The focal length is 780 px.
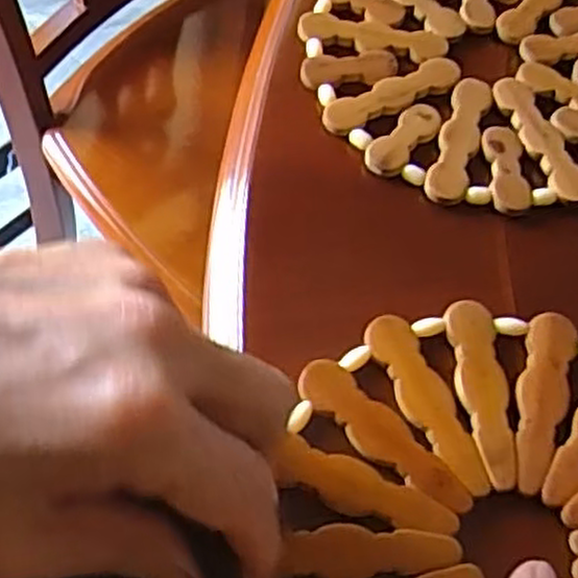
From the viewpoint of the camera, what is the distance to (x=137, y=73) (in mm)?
821

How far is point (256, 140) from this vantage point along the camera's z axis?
1.117 feet

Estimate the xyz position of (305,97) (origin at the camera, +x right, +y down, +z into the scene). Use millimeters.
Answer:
(7, -85, 345)

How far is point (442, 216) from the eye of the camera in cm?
32.0

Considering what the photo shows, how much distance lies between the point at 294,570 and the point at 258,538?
0.137ft

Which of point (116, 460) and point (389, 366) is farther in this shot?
point (389, 366)

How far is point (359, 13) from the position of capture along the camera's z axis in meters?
0.37

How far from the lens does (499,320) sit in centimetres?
29.7

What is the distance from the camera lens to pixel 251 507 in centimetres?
20.4

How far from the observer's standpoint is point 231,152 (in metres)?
0.34

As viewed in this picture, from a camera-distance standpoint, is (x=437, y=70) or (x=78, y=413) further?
(x=437, y=70)

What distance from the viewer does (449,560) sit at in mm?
252

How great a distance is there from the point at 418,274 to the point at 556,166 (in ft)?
0.27

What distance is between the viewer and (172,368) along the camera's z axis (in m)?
0.19

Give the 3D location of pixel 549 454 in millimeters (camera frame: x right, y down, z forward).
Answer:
(88, 56, 274)

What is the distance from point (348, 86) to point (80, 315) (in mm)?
197

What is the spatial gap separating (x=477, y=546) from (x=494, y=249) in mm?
114

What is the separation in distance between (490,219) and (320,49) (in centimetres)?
10.8

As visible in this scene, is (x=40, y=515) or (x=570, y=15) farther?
(x=570, y=15)

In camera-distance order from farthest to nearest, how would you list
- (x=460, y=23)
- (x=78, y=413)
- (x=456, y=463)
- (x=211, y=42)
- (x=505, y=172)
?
(x=211, y=42) > (x=460, y=23) > (x=505, y=172) > (x=456, y=463) > (x=78, y=413)

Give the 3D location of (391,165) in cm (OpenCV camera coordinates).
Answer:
(4.2, -5.1, 32.6)

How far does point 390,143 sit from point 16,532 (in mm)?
214

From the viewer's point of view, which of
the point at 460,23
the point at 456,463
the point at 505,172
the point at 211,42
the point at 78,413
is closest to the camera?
the point at 78,413
